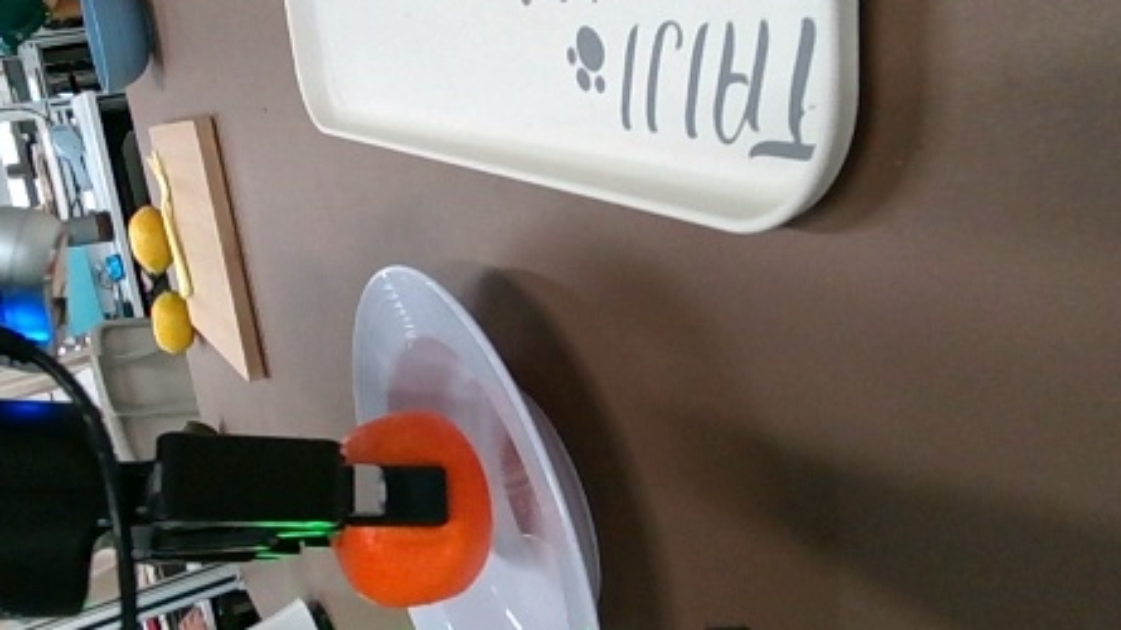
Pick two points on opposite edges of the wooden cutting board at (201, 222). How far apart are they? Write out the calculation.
True span ≈ 24.1 cm
Edge pixels: (180, 123), (234, 369)
Span in pixels = √((234 - 180)² + (369 - 123)²) = 252 px
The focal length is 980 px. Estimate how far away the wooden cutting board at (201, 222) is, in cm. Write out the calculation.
Distance from the camera = focal length · true span / span in pixels = 980 · 24.1 / 252 = 93.7 cm
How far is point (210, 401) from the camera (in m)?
1.300
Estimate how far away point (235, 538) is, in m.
0.351
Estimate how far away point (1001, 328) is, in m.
0.183
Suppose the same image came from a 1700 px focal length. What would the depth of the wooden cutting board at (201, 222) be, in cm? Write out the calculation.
Distance from the camera = focal length · true span / span in pixels = 1700 · 24.1 / 252 = 162.6 cm
